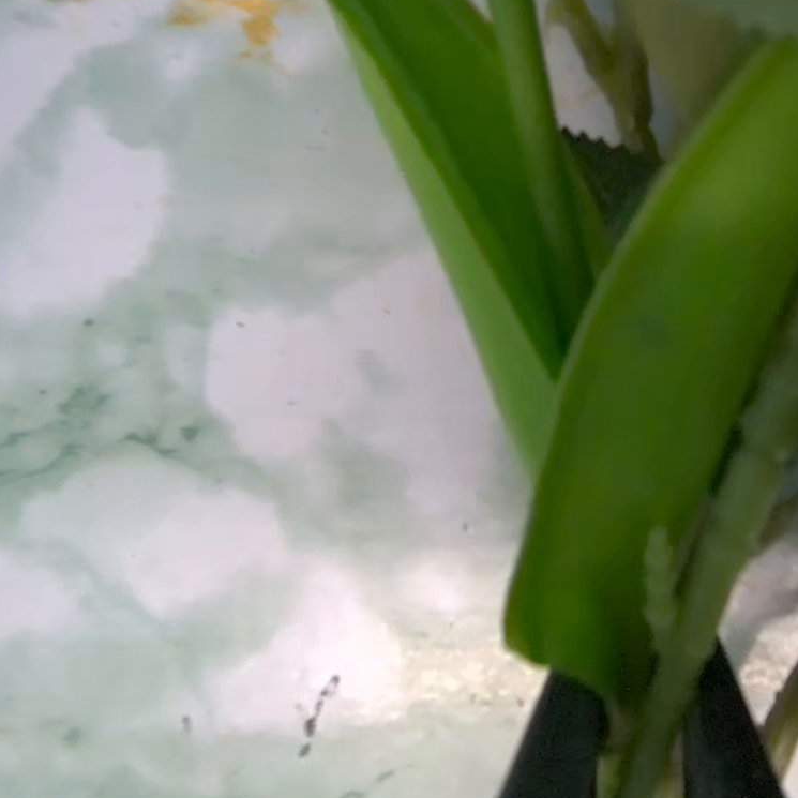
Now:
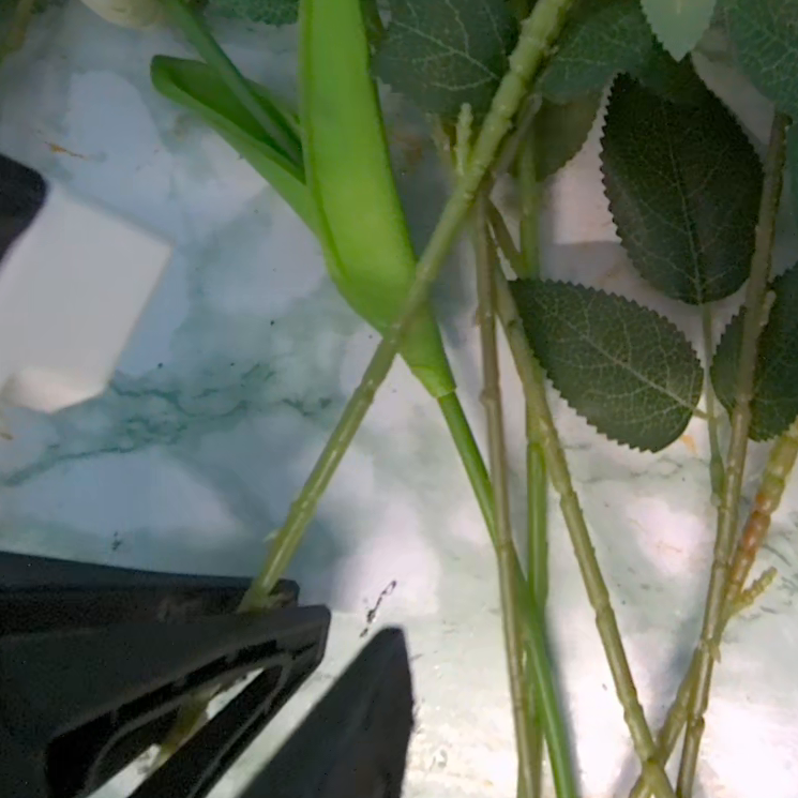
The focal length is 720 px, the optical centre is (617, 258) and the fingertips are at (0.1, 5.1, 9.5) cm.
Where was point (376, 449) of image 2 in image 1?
[277, 491]
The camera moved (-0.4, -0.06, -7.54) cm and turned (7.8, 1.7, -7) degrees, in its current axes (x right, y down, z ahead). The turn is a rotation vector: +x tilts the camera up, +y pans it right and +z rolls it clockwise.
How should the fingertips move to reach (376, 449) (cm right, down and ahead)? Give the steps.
In image 1: (277, 491)
Lens distortion: small
Without the rotation = (277, 491) rotated by (-7.8, -1.7, 7) degrees = (198, 561)
Disparity in x = 198 − 376 = -178 px
Pixels from centre = 198 − 617 = -419 px
Depth = (focal length × move right − pixels from centre × move ahead) ÷ disparity = (720 × (-0.4) − (-419) × (-7.54)) ÷ (-178) = (-288 − 3159.26) ÷ (-178) = -3447.26 ÷ (-178) = 19.4 cm
Right of the camera ≈ -6.5 cm
Down from the camera ≈ 4.8 cm
Offset = (right, down, depth) − fingertips = (-6.5, 4.8, 19.4) − (0.1, 5.1, 9.5) = (-6.6, -0.3, 9.9) cm
If I closed now, would that point be between the fingertips? no
